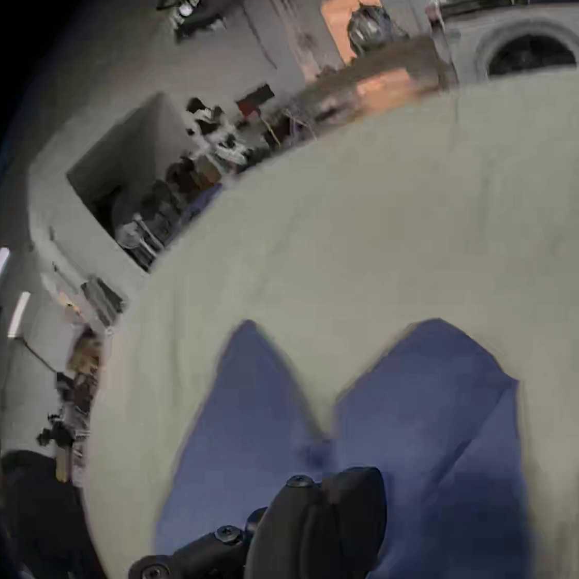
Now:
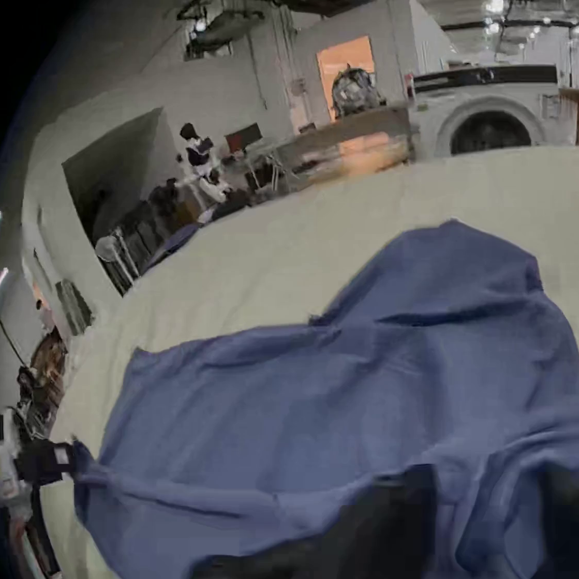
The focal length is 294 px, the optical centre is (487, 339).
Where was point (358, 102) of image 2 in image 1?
[378, 38]
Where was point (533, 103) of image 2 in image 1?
[576, 25]
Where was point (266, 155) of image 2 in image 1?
[282, 109]
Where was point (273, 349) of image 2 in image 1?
moved
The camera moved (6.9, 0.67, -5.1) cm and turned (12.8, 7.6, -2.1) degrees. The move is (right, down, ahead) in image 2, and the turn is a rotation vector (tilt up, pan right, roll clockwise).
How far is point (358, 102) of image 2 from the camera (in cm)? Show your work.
Match in image 1: (378, 38)
Lens distortion: too large to triangulate
Depth ≈ 102.1 cm
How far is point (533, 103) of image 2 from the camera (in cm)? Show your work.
Match in image 1: (576, 25)
Lens distortion: too large to triangulate
Depth ≈ 93.0 cm
